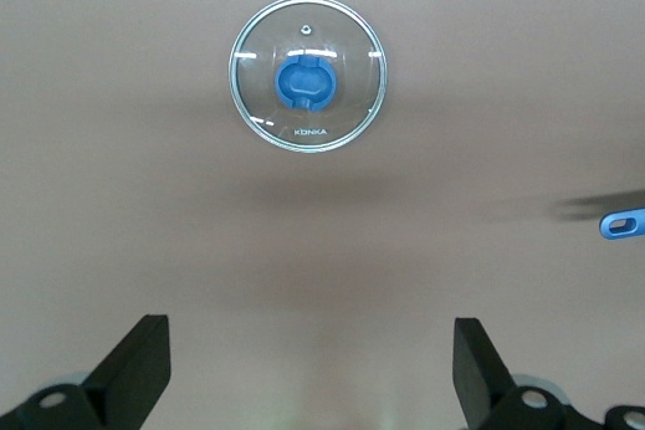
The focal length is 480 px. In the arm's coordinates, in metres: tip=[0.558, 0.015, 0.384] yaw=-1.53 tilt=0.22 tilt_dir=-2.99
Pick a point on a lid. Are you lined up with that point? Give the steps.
Lid: pixel (308, 70)
Going straight down, the gripper lands at: (324, 106)
Offset right in the image ≈ -0.015 m
Offset up in the image ≈ 0.037 m
Image right, in the arm's axes = (cos(yaw), sin(yaw)) = (cos(-1.53), sin(-1.53)) = (0.041, -0.999)
Image up, in the arm's axes = (-sin(yaw), cos(yaw)) = (0.999, 0.041)
Move = offset right × image right + offset up × image up = -0.015 × (0.041, -0.999) + 0.037 × (0.999, 0.041) = (0.036, 0.017) m
Goal = tip + move = (0.558, 0.015) + (0.036, 0.017) = (0.594, 0.032) m
Length of the move = √(0.036² + 0.017²) = 0.040 m
Lined up (within 0.02 m)? 0.040 ≥ 0.02, so no
